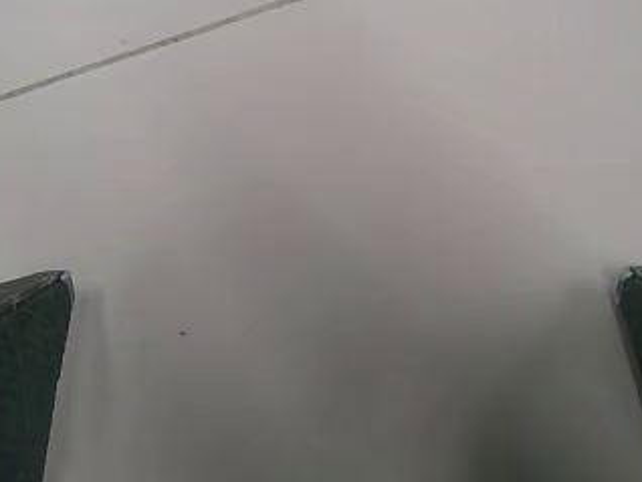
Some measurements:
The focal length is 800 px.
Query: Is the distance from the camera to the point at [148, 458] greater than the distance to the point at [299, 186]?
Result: no
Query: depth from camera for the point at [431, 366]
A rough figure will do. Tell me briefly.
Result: About 101 millimetres.
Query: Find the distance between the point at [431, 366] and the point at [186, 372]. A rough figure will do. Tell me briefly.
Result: It's about 31 millimetres.
